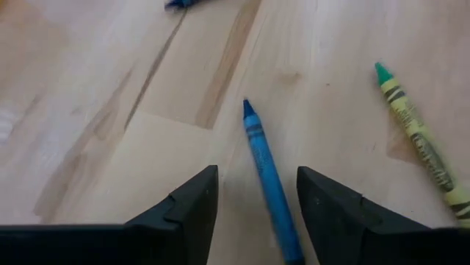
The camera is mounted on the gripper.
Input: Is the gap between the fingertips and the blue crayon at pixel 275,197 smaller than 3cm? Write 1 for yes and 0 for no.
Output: 1
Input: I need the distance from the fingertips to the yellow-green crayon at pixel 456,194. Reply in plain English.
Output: It measures 8.8cm.
